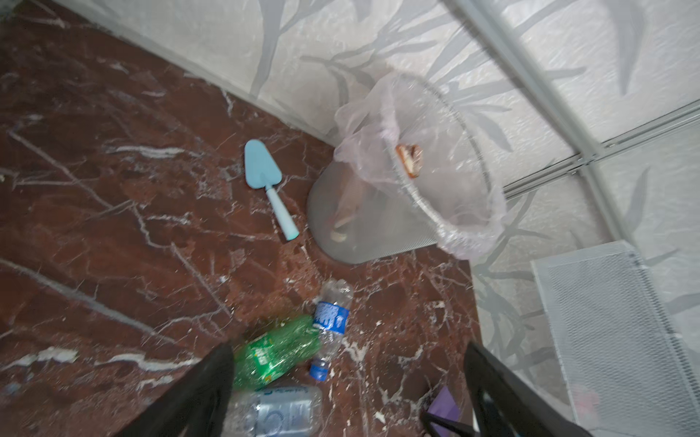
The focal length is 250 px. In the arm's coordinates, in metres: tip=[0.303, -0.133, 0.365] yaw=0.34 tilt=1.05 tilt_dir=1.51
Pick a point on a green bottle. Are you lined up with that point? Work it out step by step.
Green bottle: at (285, 346)
Going straight down, the gripper lands at: (209, 352)
Offset right in the image ≈ 0.093 m
Offset up in the image ≈ 0.006 m
Image right, in the arm's axes = (cos(yaw), sin(yaw)) = (cos(0.34), sin(0.34)) = (0.943, 0.333)
Image up, in the arm's axes = (-sin(yaw), cos(yaw)) = (-0.333, 0.943)
Move = offset right × image right + offset up × image up = 0.093 × (0.943, 0.333) + 0.006 × (-0.333, 0.943) = (0.086, 0.037) m
Target = tip + move = (0.303, -0.133) + (0.086, 0.037) = (0.389, -0.096) m
Length of the move = √(0.086² + 0.037²) = 0.094 m
Lined up (within 0.02 m)? 0.094 ≥ 0.02, so no
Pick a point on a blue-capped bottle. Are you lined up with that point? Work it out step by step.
Blue-capped bottle: at (331, 314)
Going straight down, the gripper lands at: (209, 352)
Offset right in the image ≈ 0.180 m
Offset up in the image ≈ 0.054 m
Image right, in the arm's axes = (cos(yaw), sin(yaw)) = (cos(0.34), sin(0.34)) = (0.943, 0.333)
Image up, in the arm's axes = (-sin(yaw), cos(yaw)) = (-0.333, 0.943)
Move = offset right × image right + offset up × image up = 0.180 × (0.943, 0.333) + 0.054 × (-0.333, 0.943) = (0.152, 0.111) m
Target = tip + move = (0.303, -0.133) + (0.152, 0.111) = (0.455, -0.022) m
Length of the move = √(0.152² + 0.111²) = 0.188 m
Lined up (within 0.02 m)? 0.188 ≥ 0.02, so no
